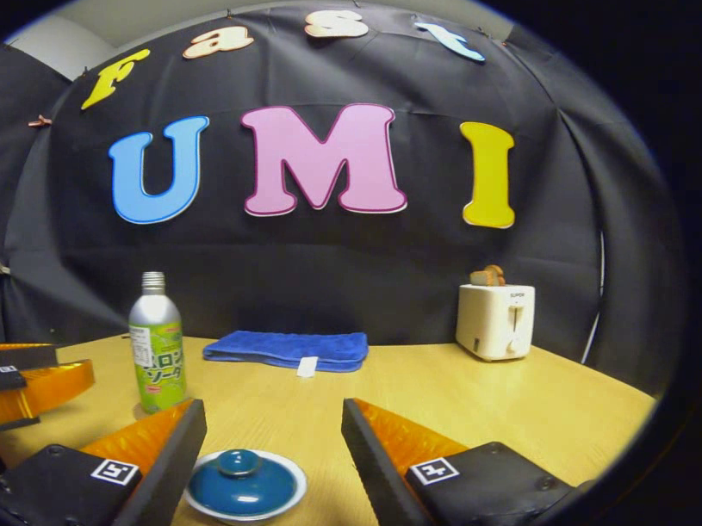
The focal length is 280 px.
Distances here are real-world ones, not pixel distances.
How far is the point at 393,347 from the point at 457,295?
0.775 ft

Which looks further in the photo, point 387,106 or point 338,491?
point 387,106

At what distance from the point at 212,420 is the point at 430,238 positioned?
633mm

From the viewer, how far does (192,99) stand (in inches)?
21.99

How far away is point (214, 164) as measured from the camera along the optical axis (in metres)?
0.60

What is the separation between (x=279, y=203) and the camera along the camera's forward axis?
24.93 inches

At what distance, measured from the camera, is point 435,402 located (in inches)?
14.22

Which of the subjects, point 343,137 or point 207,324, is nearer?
point 343,137

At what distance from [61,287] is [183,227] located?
49.9 cm

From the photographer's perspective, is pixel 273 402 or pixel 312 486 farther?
pixel 273 402

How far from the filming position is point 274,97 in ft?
1.95

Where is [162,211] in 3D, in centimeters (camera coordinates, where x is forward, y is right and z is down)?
(59.2, -48.0, -17.0)

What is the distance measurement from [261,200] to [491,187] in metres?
0.60

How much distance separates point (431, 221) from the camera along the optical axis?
2.215ft

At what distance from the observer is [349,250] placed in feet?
2.22

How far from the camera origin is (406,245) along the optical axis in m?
0.69

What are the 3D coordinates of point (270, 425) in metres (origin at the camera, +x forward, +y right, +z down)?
(0.277, -0.086, 0.229)
